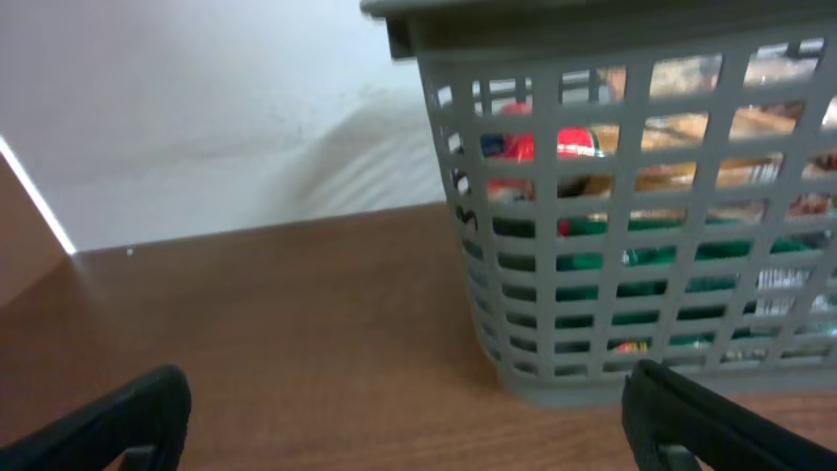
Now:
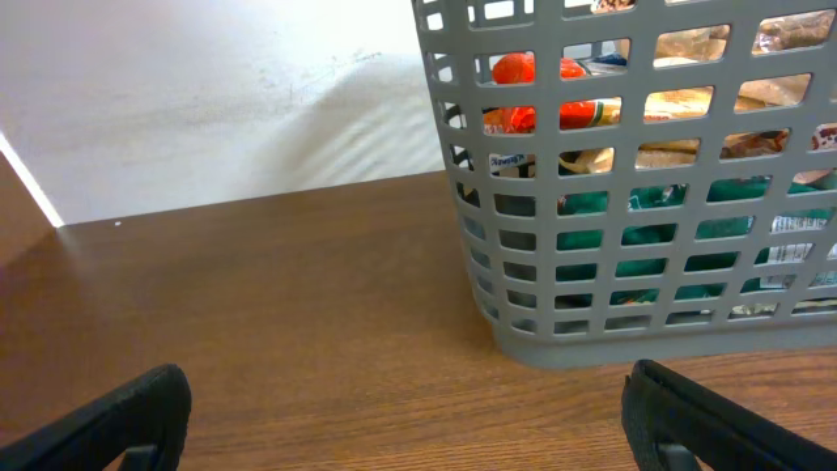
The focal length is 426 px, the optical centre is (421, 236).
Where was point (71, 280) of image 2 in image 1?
[83, 310]
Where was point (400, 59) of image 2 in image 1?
[405, 96]
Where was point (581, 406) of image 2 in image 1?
[581, 446]
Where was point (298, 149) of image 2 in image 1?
[306, 181]
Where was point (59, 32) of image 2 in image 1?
[80, 71]
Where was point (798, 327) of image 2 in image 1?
[788, 371]
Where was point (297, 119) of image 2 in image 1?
[305, 152]
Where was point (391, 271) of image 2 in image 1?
[397, 305]
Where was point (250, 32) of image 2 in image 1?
[262, 70]
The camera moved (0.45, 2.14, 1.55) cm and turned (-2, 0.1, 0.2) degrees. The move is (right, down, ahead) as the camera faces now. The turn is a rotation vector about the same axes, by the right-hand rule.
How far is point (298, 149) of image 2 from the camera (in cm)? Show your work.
Match in image 1: (306, 181)
Lens distortion: small
Corrected for the turn = (306, 181) rotated by (2, -0.1, -0.2) degrees = (304, 166)
Parallax in y = 166 - 149 = 17 px
Pixels from centre = 166 - 236 = -70 px
Depth = (focal length * move down - pixels from centre * move ahead) / parallax = (426 * 2.14 - (-70) * 1.55) / 17 = (911.64 - (-108.5)) / 17 = 1020.14 / 17 = 60.0 cm
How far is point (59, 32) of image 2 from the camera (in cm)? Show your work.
Match in image 1: (80, 71)
Lens distortion: small
Corrected for the turn = (80, 71) rotated by (2, -0.1, -0.2) degrees = (73, 55)
Parallax in y = 55 - 32 = 23 px
Pixels from centre = 55 - 236 = -181 px
Depth = (focal length * move down - pixels from centre * move ahead) / parallax = (426 * 2.14 - (-181) * 1.55) / 23 = (911.64 - (-280.55)) / 23 = 1192.19 / 23 = 51.8 cm
